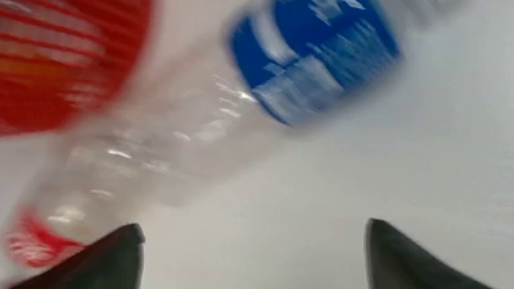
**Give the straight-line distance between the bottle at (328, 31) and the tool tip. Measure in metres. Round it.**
about 0.11 metres

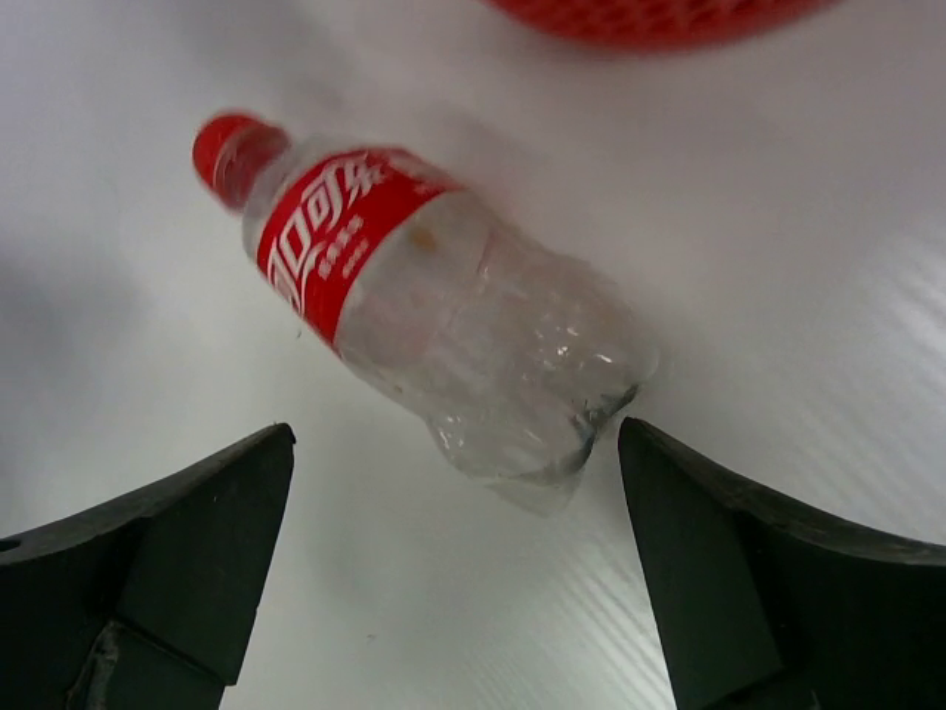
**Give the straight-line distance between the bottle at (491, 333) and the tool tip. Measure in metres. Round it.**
about 0.03 metres

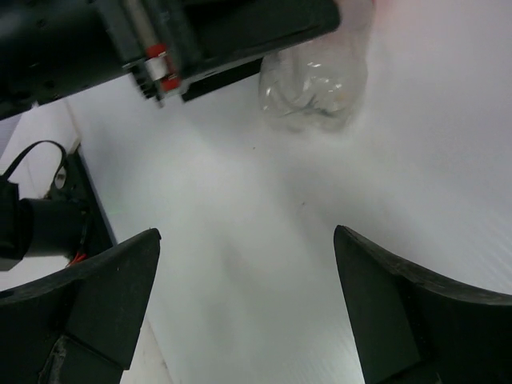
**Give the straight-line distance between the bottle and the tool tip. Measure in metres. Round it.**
about 0.13 metres

